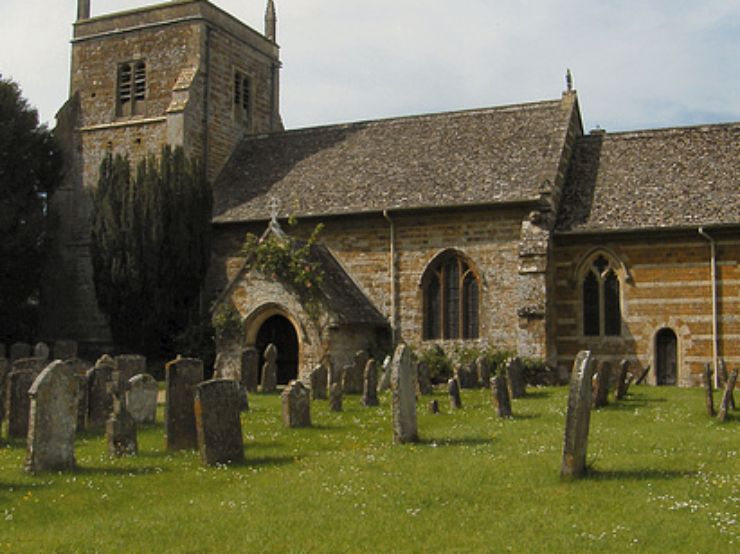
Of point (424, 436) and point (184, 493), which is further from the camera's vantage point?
point (424, 436)

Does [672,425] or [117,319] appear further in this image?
[117,319]

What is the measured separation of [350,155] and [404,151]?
1930mm

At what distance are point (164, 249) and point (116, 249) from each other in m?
1.68

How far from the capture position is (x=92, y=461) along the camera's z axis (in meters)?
11.8

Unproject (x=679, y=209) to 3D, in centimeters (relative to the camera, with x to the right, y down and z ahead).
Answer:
(821, -179, 2381)

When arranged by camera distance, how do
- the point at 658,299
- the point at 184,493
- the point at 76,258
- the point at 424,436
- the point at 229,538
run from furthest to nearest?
1. the point at 76,258
2. the point at 658,299
3. the point at 424,436
4. the point at 184,493
5. the point at 229,538

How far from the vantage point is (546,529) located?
8073mm

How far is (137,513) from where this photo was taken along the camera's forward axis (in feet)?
29.2

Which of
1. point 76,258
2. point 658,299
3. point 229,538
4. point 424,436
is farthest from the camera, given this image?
point 76,258

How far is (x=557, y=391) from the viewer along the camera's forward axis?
21.1m

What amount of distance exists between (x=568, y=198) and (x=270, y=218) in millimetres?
8577

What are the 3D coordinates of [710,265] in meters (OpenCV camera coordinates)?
(8.91, -0.30, 23.46)

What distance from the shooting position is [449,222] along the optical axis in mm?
25635

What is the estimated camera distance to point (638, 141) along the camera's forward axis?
89.7ft

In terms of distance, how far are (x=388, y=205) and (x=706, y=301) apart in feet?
29.7

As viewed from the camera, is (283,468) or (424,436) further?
(424,436)

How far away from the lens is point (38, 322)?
103 ft

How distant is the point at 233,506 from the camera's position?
29.9 feet

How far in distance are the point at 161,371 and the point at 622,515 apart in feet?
66.7

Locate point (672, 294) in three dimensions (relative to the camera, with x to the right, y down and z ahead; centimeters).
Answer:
(805, 46, 2383)

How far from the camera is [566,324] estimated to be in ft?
81.7

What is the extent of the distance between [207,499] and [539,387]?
45.6ft
